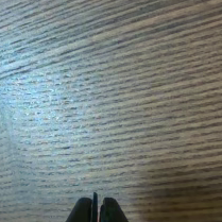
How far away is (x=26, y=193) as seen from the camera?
0.13 metres

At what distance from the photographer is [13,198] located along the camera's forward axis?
0.14m

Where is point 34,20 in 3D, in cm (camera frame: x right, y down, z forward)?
(-2.9, -3.4, 12.6)

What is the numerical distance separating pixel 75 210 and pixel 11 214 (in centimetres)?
6.2

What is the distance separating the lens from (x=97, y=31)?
12.0 centimetres

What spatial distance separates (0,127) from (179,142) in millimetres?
69

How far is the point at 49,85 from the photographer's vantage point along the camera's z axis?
126mm

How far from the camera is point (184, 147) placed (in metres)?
0.11

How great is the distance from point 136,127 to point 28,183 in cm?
4.8

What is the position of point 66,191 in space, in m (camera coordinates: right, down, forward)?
(-0.016, 0.029, 0.128)

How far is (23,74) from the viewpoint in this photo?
129 mm

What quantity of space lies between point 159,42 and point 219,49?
0.02 meters

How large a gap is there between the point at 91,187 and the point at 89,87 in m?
0.04

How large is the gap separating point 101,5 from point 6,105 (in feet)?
0.17

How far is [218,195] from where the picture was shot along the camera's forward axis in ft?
0.37

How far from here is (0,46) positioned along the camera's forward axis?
0.13 m

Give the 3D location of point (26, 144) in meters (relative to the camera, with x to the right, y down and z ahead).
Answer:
(-0.032, 0.013, 0.131)

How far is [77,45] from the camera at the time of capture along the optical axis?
122 millimetres
